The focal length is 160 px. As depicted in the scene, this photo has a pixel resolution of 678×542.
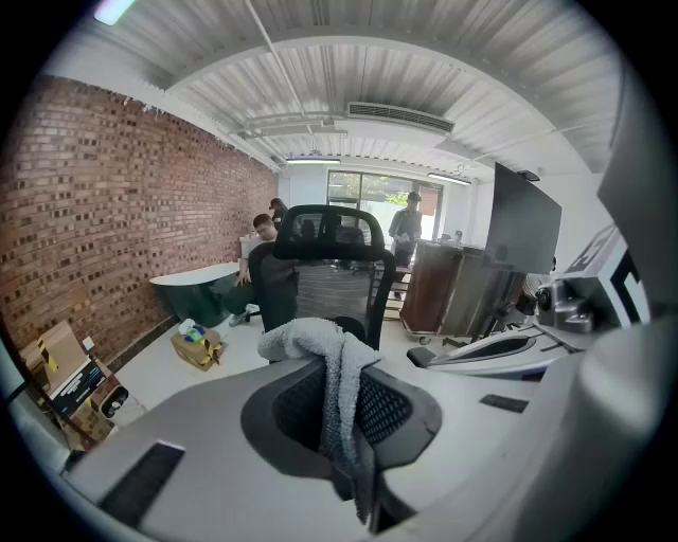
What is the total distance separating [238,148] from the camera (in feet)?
6.38

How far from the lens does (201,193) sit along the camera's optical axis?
152.9 centimetres

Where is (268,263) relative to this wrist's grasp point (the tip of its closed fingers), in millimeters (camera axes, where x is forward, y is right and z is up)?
(324, -212, 69)

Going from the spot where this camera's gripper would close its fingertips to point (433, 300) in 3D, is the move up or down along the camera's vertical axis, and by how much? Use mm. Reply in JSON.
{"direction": "down", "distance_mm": 244}

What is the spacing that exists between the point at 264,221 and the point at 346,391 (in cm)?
164.5

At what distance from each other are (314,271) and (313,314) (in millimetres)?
139

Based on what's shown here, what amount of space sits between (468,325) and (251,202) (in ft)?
12.61

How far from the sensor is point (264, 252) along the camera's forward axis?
43.2 centimetres

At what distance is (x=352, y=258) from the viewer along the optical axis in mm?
477

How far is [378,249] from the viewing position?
481 mm

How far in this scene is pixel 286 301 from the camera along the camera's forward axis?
46.0cm

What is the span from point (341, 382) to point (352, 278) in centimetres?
41.0

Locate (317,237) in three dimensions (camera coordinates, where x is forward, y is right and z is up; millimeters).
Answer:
(442, -64, 87)

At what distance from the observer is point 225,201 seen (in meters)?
2.02

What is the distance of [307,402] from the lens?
79mm

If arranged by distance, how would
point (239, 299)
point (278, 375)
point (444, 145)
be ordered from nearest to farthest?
point (278, 375) < point (239, 299) < point (444, 145)

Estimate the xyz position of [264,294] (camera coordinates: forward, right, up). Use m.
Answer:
(0.443, -0.224, -0.078)

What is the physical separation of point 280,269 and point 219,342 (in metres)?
1.28

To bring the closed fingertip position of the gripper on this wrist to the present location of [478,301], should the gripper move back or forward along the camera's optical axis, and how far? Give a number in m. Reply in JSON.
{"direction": "forward", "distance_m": 1.114}

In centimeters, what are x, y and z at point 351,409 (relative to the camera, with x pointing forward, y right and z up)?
(8.3, 0.7, -9.0)

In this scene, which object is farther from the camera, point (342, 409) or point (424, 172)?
point (424, 172)

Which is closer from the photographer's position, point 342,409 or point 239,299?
point 342,409

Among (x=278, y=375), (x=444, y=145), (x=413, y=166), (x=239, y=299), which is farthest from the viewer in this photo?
(x=413, y=166)

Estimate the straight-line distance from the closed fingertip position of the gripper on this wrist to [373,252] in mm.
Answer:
397

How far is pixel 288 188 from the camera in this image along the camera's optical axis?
371.1cm

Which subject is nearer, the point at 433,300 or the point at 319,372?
the point at 319,372

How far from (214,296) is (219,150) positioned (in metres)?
1.99
